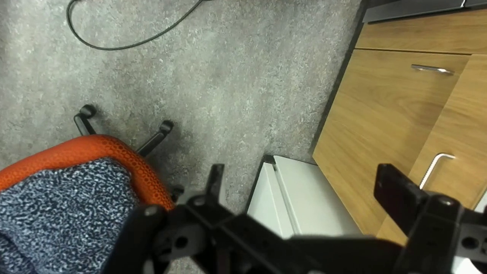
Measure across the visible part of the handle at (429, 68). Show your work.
Physical size ~ 9.5 cm
Edge pixels: (410, 66), (454, 72)
Apparent size = sqrt((454 - 410)**2 + (72 - 66)**2) = 44 px
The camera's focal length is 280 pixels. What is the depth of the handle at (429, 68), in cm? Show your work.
Depth = focal length * physical size / apparent size = 280 * 9.5 / 44 = 60.5 cm
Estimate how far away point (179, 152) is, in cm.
132.5
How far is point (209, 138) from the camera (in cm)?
130.1
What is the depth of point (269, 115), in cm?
126.3
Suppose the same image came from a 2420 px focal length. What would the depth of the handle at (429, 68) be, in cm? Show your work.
Depth = focal length * physical size / apparent size = 2420 * 9.5 / 44 = 522.5 cm
